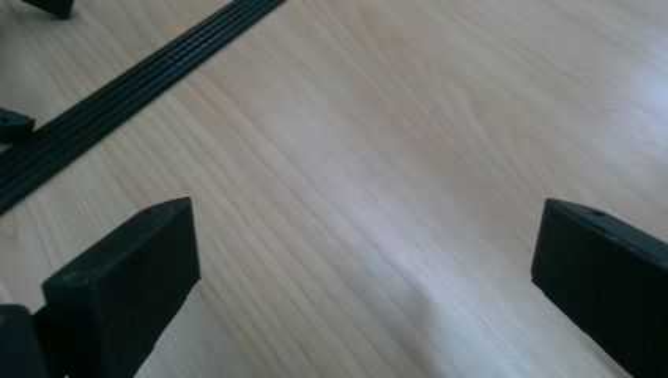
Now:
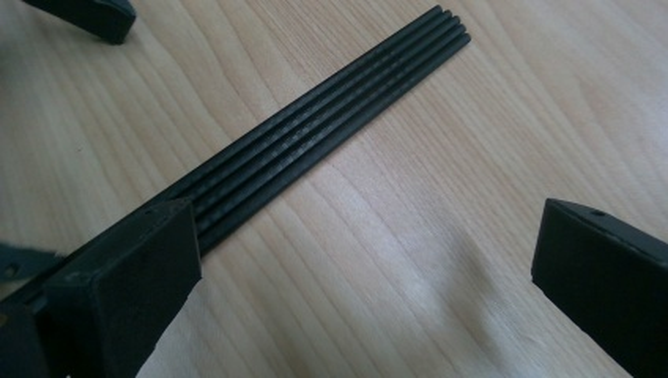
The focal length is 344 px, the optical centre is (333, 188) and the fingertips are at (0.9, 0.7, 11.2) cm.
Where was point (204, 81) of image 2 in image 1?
[122, 34]
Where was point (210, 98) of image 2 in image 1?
[126, 43]
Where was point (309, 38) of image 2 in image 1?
[191, 5]
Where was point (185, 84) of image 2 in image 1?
[110, 37]
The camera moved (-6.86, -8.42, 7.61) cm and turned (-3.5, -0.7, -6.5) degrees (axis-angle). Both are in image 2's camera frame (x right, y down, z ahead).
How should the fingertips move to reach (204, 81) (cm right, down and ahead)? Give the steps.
Same point in image 1: (122, 34)
Lens distortion: small
With the camera's turn undone = (122, 34) rotated by (3.5, 0.7, 6.5) degrees = (141, -14)
Shift in y = -14 - 81 = -95 px
Pixels from centre = -14 - 188 = -202 px
Depth = (focal length * move down - pixels from centre * move ahead) / shift = (344 * (-8.42) - (-202) * 7.61) / (-95) = (-2896.48 - (-1537.22)) / (-95) = -1359.26 / (-95) = 14.3 cm
Right of the camera = (x - centre x) * depth / focal length = (204 - 333) * 14.3 / 344 = -5.4 cm
Down from the camera = (y - centre y) * depth / focal length = (81 - 188) * 14.3 / 344 = -4.4 cm
Offset = (right, down, depth) - fingertips = (-5.4, -4.4, 14.3) - (0.9, 0.7, 11.2) = (-6.3, -5.1, 3.1) cm
Between the fingers? no
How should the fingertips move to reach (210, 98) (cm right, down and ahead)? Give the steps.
Same point in image 1: (126, 43)
Lens distortion: small
With the camera's turn undone = (126, 43) rotated by (3.5, 0.7, 6.5) degrees = (145, -4)
Shift in y = -4 - 98 = -102 px
Pixels from centre = -4 - 188 = -192 px
Depth = (focal length * move down - pixels from centre * move ahead) / shift = (344 * (-8.42) - (-192) * 7.61) / (-102) = (-2896.48 - (-1461.12)) / (-102) = -1435.36 / (-102) = 14.1 cm
Right of the camera = (x - centre x) * depth / focal length = (210 - 333) * 14.1 / 344 = -5.0 cm
Down from the camera = (y - centre y) * depth / focal length = (98 - 188) * 14.1 / 344 = -3.7 cm
Offset = (right, down, depth) - fingertips = (-5.0, -3.7, 14.1) - (0.9, 0.7, 11.2) = (-5.9, -4.4, 2.9) cm
Between the fingers? no
